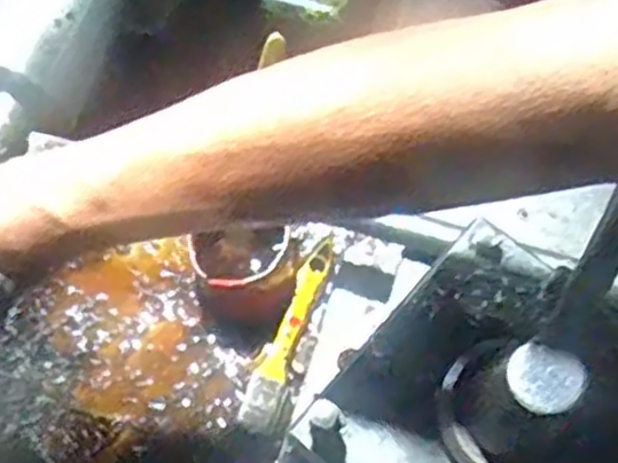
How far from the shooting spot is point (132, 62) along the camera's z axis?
558 mm

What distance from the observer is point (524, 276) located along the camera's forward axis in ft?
1.26

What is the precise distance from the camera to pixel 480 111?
24.8cm

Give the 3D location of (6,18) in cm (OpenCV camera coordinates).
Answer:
(-16.7, -11.7, 46.6)

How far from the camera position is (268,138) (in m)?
0.28

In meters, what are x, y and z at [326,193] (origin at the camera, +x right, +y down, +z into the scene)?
(0.006, -0.013, 0.291)

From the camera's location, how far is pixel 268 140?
0.924 ft

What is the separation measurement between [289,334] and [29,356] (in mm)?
169

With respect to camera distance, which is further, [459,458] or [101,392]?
[101,392]

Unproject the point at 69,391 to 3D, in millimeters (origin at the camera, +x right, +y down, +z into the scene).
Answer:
(-151, 101, 533)

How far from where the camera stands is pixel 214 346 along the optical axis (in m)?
0.54

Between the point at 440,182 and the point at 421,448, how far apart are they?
0.13 metres

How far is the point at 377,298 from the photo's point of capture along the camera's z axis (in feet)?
1.73

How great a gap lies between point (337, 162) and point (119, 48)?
31.5 centimetres

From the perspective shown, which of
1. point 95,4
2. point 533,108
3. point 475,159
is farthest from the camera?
point 95,4

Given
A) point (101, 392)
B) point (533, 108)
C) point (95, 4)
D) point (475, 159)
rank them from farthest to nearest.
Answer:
point (101, 392)
point (95, 4)
point (475, 159)
point (533, 108)

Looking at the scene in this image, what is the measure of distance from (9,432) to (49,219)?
0.24 meters

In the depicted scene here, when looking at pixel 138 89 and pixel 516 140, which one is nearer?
pixel 516 140

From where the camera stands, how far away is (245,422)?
512 mm

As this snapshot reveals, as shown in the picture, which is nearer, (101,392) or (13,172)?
(13,172)

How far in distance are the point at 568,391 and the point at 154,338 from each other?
317 millimetres

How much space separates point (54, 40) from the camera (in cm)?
46.2

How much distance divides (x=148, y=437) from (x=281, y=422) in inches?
3.25
